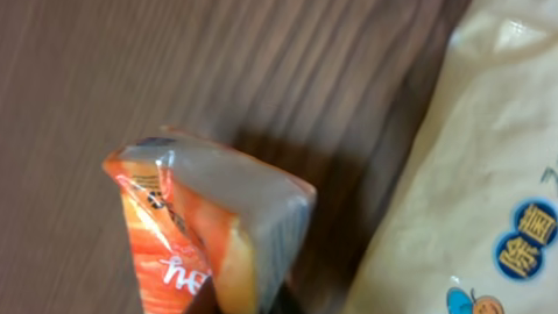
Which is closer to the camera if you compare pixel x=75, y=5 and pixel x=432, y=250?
Of pixel x=432, y=250 and pixel x=75, y=5, the one nearer the lens is pixel x=432, y=250.
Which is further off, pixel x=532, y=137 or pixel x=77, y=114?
Of pixel x=532, y=137 and pixel x=77, y=114, the one farther from the camera is pixel x=77, y=114.
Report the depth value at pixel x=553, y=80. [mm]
The depth at pixel x=553, y=80 is 104 mm.
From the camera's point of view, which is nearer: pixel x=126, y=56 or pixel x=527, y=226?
Looking at pixel x=126, y=56 and pixel x=527, y=226, what sits nearer the lens is pixel x=527, y=226.
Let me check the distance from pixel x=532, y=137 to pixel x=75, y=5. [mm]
The distance separating pixel x=532, y=137 and pixel x=75, y=5 is roughly 180 mm.
